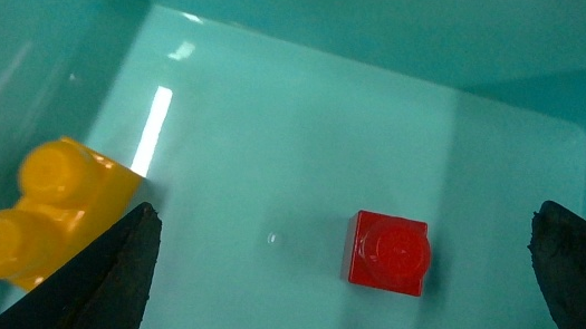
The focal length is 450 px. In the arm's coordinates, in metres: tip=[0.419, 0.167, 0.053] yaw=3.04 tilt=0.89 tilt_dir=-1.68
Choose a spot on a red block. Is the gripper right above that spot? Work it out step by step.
Red block: at (390, 252)
Where the gripper would land: (317, 248)
Gap right in the picture ≈ 0.027 m
Gap up in the picture ≈ -0.004 m
Picture right, in the arm's axes = (cos(yaw), sin(yaw)) = (cos(3.04), sin(3.04)) = (-0.995, 0.101)
Picture up, in the arm's axes = (-sin(yaw), cos(yaw)) = (-0.101, -0.995)
Move = gap right * picture right + gap up * picture up = 0.027 * (-0.995, 0.101) + (-0.004) * (-0.101, -0.995) = (-0.026, 0.007) m
Goal = tip + move = (0.419, 0.167) + (-0.026, 0.007) = (0.393, 0.174) m
Length of the move = sqrt((-0.026)^2 + 0.007^2) = 0.027 m
Lined up (within 0.02 m)? 0.027 >= 0.02, so no
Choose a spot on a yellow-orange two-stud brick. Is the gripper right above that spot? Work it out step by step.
Yellow-orange two-stud brick: at (41, 207)
Where the gripper would land: (317, 248)
Gap right in the picture ≈ -0.118 m
Gap up in the picture ≈ 0.011 m
Picture right, in the arm's axes = (cos(yaw), sin(yaw)) = (cos(3.04), sin(3.04)) = (-0.995, 0.101)
Picture up, in the arm's axes = (-sin(yaw), cos(yaw)) = (-0.101, -0.995)
Move = gap right * picture right + gap up * picture up = -0.118 * (-0.995, 0.101) + 0.011 * (-0.101, -0.995) = (0.116, -0.023) m
Goal = tip + move = (0.419, 0.167) + (0.116, -0.023) = (0.535, 0.144) m
Length of the move = sqrt(0.116^2 + (-0.023)^2) = 0.118 m
Lined up (within 0.02 m)? 0.118 >= 0.02, so no
